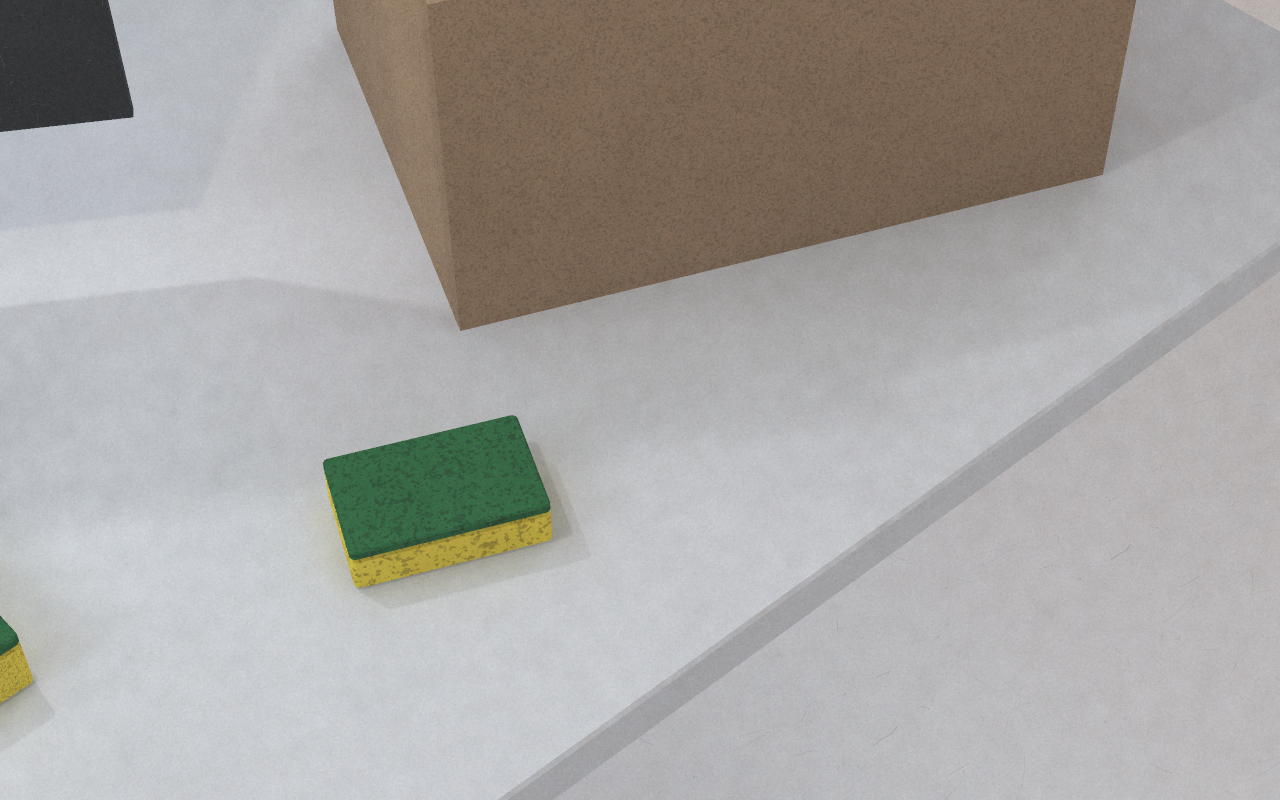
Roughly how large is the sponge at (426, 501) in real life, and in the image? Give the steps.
Actual span ≈ 10.3 cm
Edges: (337, 524), (538, 474)
Span in pixels = √((538 - 337)² + (524 - 474)²) = 207 px
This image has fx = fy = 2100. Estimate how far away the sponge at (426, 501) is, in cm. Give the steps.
Distance from the camera = focal length × actual span / span in pixels = 2100 × 10.3 / 207 = 104.5 cm
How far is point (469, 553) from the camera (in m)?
1.051
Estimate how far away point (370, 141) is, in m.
1.290
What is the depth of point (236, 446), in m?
1.114
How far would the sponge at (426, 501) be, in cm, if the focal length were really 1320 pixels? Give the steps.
Distance from the camera = focal length × actual span / span in pixels = 1320 × 10.3 / 207 = 65.7 cm
